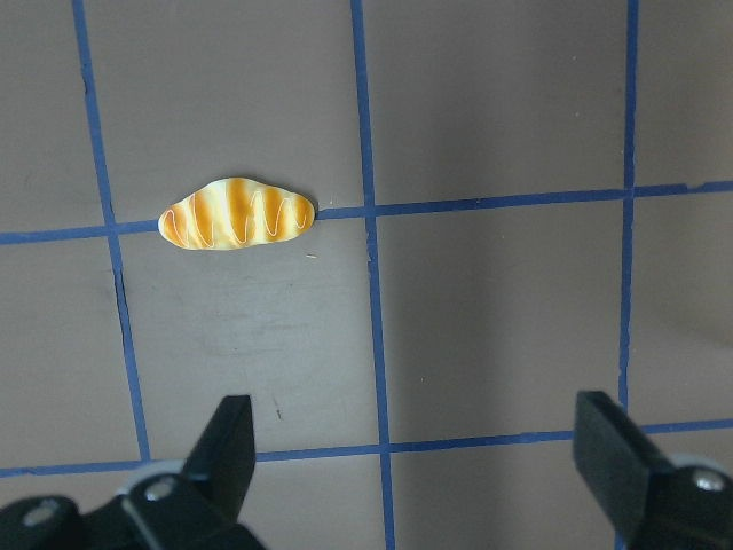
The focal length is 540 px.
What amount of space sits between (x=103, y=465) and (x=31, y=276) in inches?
7.91

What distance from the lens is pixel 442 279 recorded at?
50.8 centimetres

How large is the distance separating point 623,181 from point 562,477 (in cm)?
30.2

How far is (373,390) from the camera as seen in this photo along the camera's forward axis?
529 millimetres

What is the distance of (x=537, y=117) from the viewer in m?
0.48

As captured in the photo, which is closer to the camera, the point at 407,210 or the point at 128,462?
the point at 407,210

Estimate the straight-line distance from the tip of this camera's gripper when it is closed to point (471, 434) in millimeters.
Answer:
409

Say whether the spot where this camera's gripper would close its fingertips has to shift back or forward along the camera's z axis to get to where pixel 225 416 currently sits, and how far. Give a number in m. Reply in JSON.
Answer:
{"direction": "back", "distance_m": 0.032}

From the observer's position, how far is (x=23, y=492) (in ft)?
1.78

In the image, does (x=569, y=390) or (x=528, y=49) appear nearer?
(x=528, y=49)

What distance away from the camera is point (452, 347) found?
521 millimetres

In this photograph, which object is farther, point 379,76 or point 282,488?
point 282,488

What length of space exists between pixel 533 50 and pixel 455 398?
330 millimetres

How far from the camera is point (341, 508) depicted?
0.55 meters

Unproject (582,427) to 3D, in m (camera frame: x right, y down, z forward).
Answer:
(0.054, 0.040, 0.140)

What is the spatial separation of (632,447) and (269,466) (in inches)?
19.11

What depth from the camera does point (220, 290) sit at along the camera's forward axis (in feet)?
1.66

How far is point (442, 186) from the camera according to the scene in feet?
1.61

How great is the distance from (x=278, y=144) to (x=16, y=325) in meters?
0.31

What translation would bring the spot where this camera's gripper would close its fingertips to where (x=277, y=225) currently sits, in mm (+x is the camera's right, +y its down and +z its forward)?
(-97, -81, 308)

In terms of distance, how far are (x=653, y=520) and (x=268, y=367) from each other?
18.25 inches

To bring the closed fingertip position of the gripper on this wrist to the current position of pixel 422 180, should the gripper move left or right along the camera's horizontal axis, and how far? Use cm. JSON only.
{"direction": "right", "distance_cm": 3.1}

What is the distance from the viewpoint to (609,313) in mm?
516

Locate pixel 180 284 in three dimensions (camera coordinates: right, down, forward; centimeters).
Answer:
(-18.4, 1.1, 50.5)

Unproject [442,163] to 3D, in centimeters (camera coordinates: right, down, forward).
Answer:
(6.0, -10.0, 48.7)
